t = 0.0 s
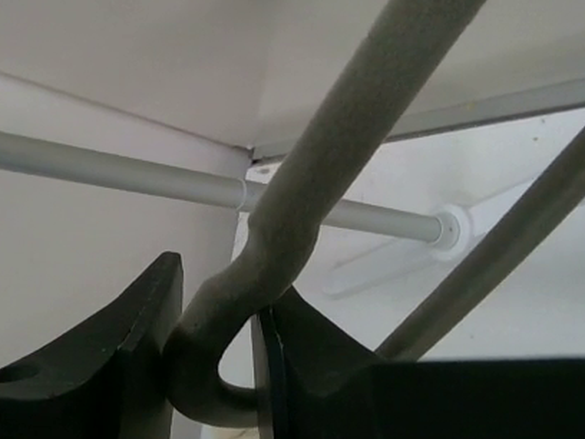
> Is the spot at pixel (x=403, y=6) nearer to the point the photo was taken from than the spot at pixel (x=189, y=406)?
yes
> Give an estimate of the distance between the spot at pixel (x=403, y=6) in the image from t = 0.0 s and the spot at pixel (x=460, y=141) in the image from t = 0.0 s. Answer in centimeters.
about 52.5 centimeters
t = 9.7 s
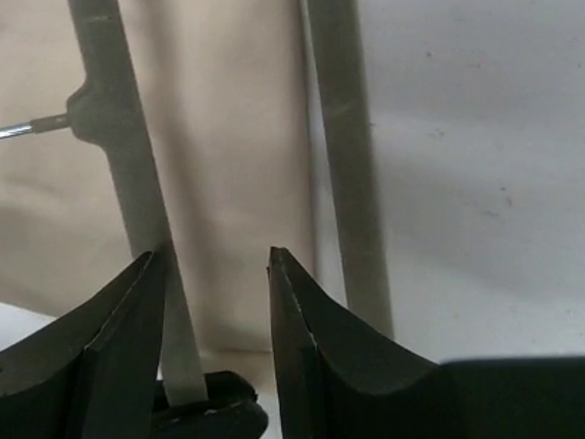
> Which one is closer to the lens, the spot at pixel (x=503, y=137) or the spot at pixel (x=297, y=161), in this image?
the spot at pixel (x=503, y=137)
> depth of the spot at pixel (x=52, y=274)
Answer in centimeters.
about 22.8 centimeters
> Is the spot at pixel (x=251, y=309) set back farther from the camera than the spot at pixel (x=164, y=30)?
yes
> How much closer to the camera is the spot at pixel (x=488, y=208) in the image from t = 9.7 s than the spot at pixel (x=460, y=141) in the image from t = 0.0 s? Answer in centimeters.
44.0 centimeters
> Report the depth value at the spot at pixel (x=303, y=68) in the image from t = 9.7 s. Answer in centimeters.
about 15.6 centimeters
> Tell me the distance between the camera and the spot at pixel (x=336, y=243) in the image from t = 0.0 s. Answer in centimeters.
about 70.7 centimeters
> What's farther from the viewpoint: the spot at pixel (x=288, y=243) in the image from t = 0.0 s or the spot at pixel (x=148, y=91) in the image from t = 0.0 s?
the spot at pixel (x=148, y=91) in the image from t = 0.0 s
